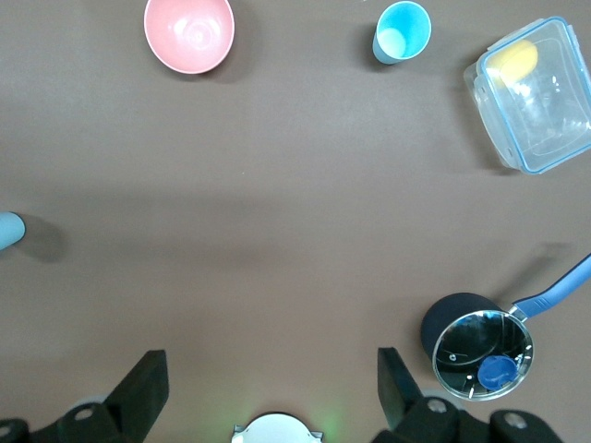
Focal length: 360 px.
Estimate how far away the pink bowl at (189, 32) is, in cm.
54.8
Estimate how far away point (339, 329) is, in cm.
68.3
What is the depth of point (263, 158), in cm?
61.7
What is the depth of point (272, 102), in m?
0.597
